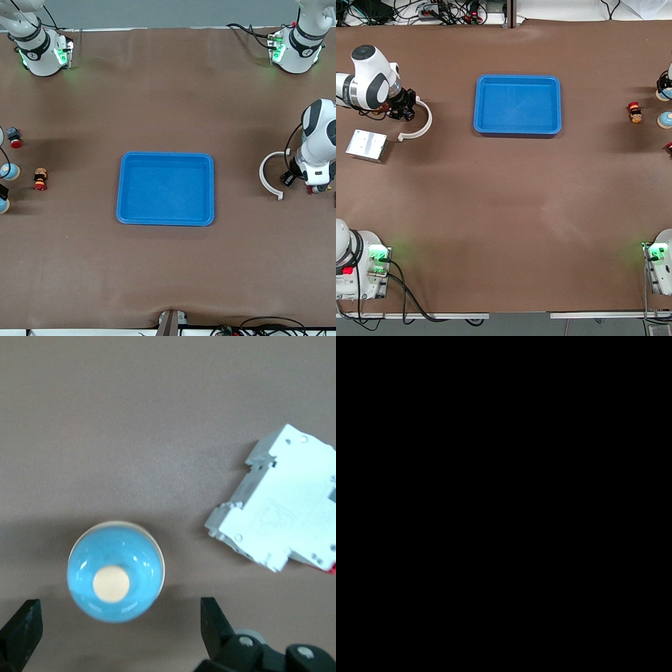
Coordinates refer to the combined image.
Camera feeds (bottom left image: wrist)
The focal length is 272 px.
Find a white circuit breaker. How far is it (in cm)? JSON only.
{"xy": [283, 507], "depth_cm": 15.3}
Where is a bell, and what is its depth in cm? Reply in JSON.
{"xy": [115, 572], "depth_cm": 14.6}
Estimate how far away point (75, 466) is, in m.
0.19
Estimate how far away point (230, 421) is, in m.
0.19
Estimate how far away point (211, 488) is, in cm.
18.7
